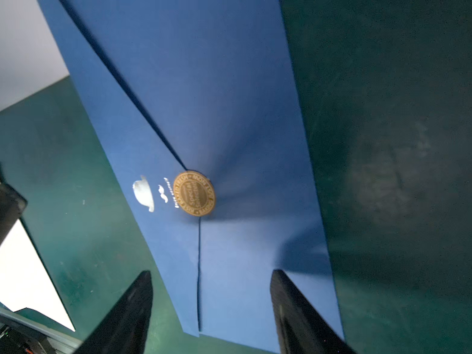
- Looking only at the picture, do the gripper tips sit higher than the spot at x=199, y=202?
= No
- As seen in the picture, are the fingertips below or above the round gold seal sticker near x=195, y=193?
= Below
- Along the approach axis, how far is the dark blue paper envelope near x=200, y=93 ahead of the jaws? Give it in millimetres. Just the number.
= 32
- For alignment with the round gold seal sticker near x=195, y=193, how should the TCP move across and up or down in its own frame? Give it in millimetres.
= 8 left, 27 up
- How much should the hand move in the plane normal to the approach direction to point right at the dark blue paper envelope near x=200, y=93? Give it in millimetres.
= 4 left, 76 up
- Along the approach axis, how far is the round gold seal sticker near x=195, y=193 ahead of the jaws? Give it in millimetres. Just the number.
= 31
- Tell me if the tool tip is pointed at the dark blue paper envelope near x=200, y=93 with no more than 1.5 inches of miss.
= No
